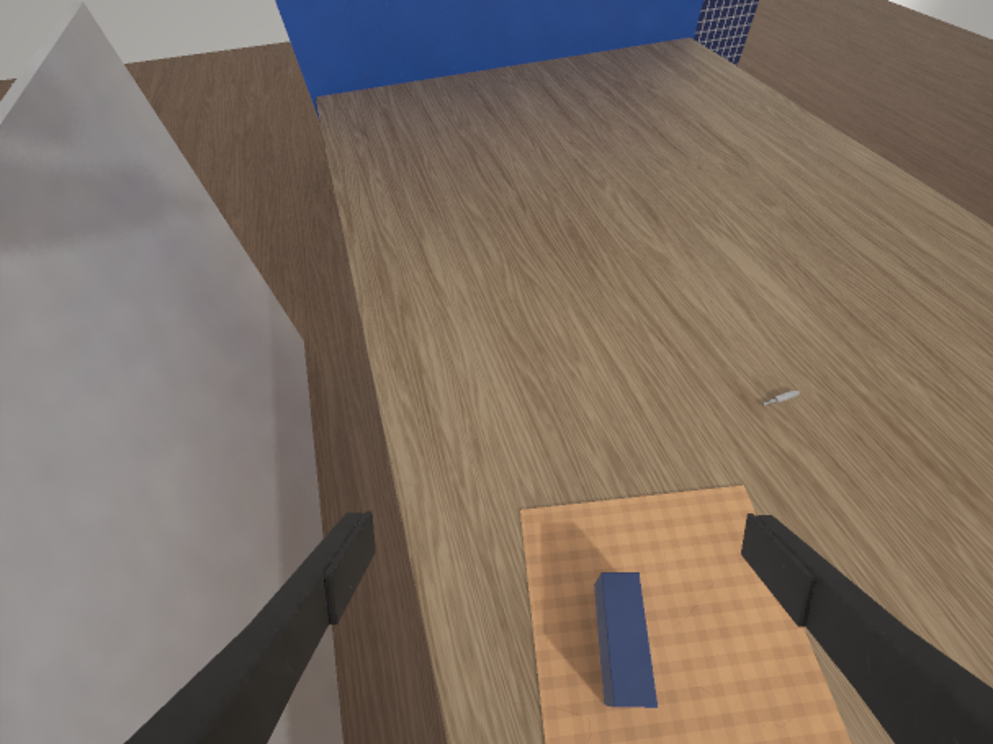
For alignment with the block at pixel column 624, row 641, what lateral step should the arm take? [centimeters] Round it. Right: 7 cm.
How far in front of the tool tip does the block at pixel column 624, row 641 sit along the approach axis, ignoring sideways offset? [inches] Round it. 8 in.
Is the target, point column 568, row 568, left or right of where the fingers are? Right.
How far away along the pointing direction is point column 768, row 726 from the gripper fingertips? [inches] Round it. 7 in.
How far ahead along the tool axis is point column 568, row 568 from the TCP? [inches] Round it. 11 in.
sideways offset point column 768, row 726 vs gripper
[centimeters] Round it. Right: 19 cm.
